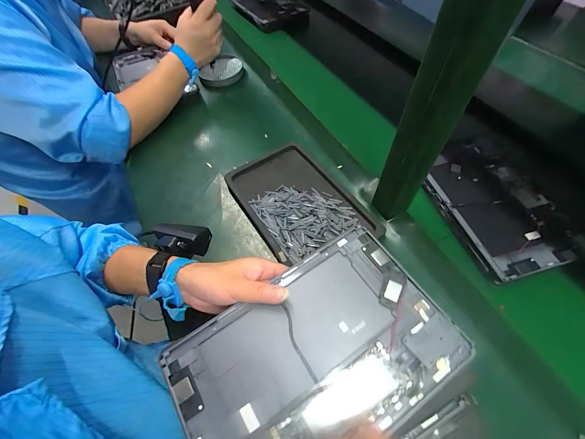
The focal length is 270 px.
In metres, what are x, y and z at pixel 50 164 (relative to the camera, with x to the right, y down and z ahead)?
(-0.548, -0.124, 0.622)

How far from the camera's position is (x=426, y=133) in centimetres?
30.7

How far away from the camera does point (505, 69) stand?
0.704m

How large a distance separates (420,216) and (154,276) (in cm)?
39.5

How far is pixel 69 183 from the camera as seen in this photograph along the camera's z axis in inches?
25.83

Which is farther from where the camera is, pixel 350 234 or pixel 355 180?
pixel 355 180

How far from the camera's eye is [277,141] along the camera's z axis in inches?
21.98

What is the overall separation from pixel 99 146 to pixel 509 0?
588 millimetres

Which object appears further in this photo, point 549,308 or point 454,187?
point 454,187

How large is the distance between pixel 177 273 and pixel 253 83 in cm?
52.9

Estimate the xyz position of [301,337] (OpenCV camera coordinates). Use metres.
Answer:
(0.009, 0.118, 0.274)

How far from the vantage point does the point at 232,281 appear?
11.20 inches

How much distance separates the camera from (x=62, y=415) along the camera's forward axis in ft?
0.637

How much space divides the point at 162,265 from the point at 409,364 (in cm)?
27.7

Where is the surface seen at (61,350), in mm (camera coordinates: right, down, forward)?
(-183, 104, 218)

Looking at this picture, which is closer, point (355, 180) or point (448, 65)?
point (448, 65)

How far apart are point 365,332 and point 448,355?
0.247 feet

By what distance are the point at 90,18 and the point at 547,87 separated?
120.5cm

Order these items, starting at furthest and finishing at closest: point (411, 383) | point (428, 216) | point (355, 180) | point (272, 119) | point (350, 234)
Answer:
point (272, 119) > point (355, 180) > point (428, 216) > point (350, 234) > point (411, 383)

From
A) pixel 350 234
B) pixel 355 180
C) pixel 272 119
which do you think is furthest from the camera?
pixel 272 119

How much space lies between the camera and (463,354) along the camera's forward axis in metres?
0.252

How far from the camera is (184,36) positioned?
55.6cm

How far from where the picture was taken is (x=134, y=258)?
1.105ft
